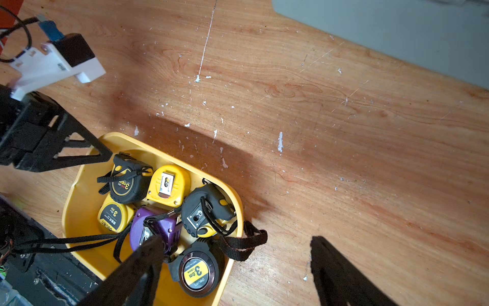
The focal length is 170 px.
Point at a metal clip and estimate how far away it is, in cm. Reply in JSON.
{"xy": [166, 185], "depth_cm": 24.3}
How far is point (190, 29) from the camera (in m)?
0.314
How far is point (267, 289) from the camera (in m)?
0.229
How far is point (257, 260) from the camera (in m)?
0.237
